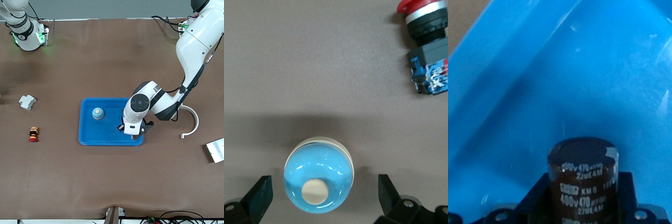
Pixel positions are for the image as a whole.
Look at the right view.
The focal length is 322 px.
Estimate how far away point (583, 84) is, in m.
0.152
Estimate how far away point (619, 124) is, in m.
0.158
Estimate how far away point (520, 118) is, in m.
0.155
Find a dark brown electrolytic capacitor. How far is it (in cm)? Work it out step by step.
Pixel: (583, 189)
Edges: (551, 201), (617, 200)
Size in the image = √((617 − 551)² + (201 − 200)²) = 66 px
Actual size ≈ 2.8 cm
Depth = focal length × actual size ÷ size in the image = 322 × 2.8 ÷ 66 = 13.7 cm
